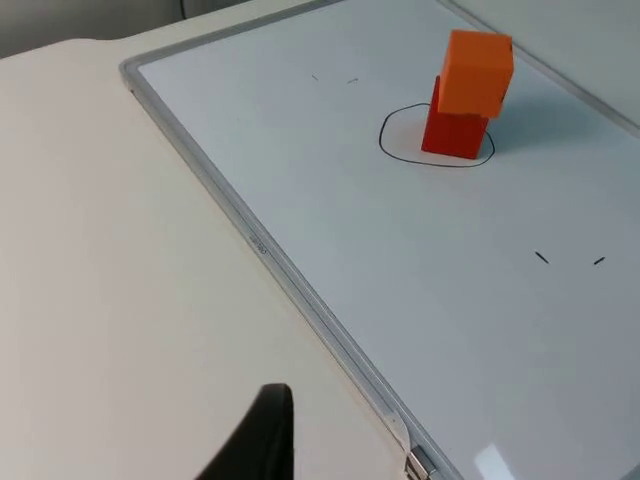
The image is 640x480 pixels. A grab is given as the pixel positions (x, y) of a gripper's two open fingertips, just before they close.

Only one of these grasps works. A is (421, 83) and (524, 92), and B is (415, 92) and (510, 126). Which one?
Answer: A

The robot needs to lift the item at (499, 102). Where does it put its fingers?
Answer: [[428, 76], [517, 85]]

